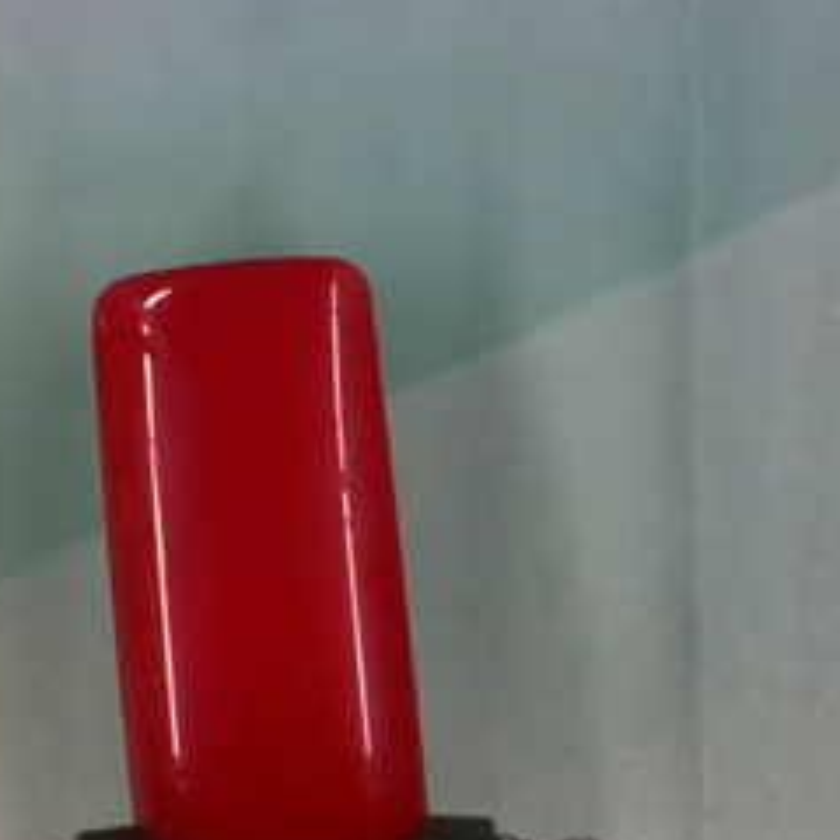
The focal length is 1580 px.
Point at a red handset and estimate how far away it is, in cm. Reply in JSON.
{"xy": [239, 383], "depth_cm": 18.6}
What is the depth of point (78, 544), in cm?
29.0
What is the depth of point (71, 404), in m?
0.288
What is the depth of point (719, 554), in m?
0.288
